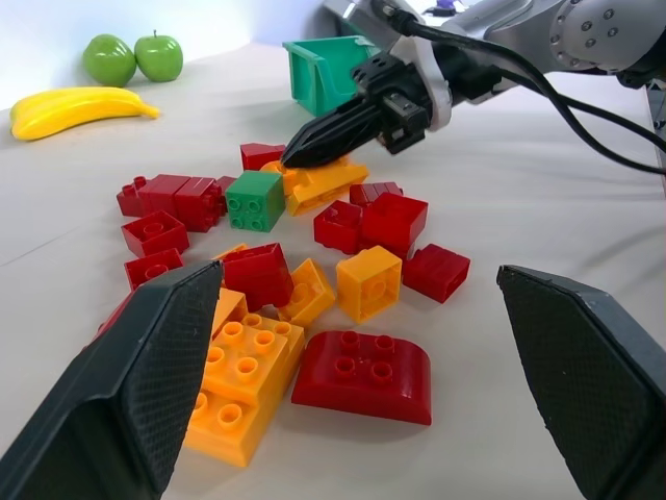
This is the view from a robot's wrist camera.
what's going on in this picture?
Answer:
a robot gripper is over a white table scattered with toy building blocks, with fake-looking fruit, a green bin and another robot arm further back.
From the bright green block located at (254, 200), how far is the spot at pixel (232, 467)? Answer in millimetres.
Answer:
approximately 171 mm
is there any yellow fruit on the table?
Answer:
yes, there are yellow bananas at the back left.
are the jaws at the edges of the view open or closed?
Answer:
they're open, with a wide gap between them.
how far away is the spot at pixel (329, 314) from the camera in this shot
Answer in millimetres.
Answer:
approximately 228 mm
